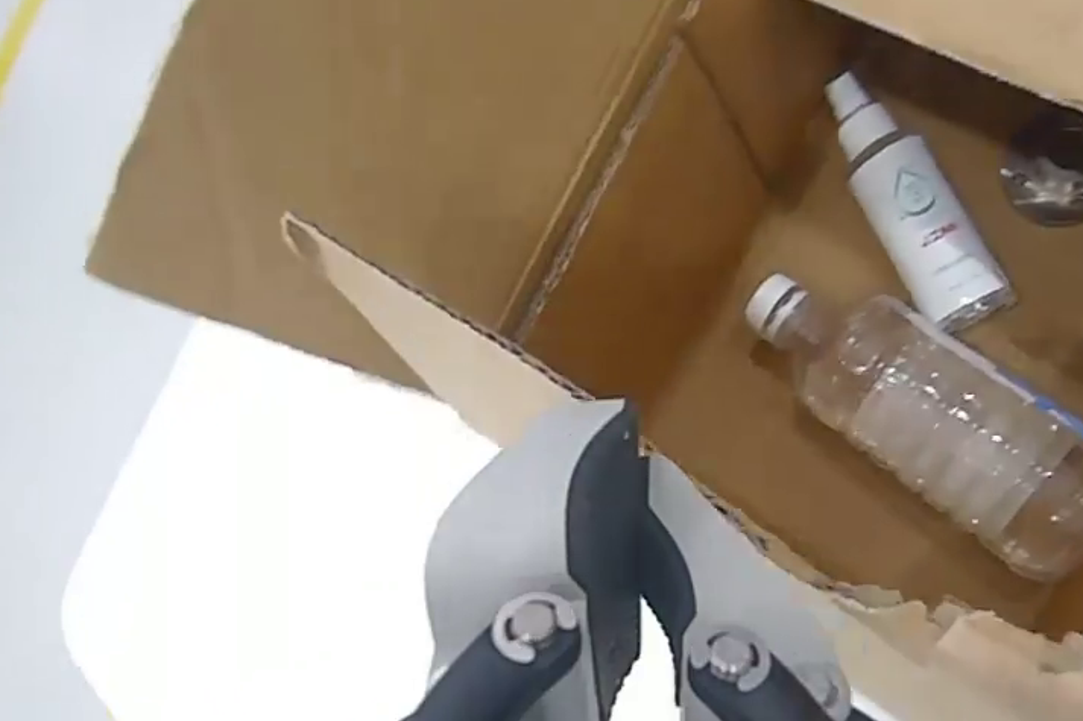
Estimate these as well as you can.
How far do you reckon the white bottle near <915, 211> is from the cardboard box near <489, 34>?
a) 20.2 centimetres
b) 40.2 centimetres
a
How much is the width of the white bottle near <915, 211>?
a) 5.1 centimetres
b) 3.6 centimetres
b
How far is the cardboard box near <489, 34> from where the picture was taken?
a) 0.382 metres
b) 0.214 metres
b
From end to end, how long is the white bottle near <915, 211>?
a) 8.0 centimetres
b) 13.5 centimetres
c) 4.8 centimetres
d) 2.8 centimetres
b
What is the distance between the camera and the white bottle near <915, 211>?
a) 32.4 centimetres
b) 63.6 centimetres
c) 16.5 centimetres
a
